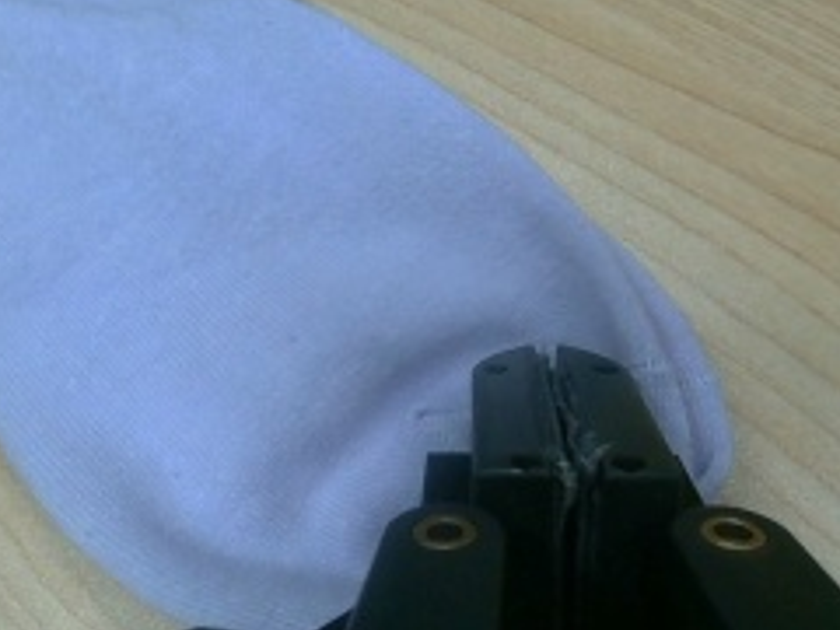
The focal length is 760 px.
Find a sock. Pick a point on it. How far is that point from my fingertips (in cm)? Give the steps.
Where the fingertips would meet: pixel (528, 425), depth: about 11.2 cm
Sock: pixel (218, 243), depth: about 10.5 cm
Ahead = object depth - fingertip depth = 10.5 - 11.2 = -0.7 cm
Right of the fingertips: about -4.3 cm
Down from the fingertips: about -2.6 cm
Straight-line distance = sqrt(ahead^2 + right^2 + down^2) = sqrt((-0.7)^2 + (-4.3)^2 + (-2.6)^2) = 5.1 cm
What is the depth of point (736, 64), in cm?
14.3
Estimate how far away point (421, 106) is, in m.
0.112
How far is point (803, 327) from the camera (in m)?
0.122
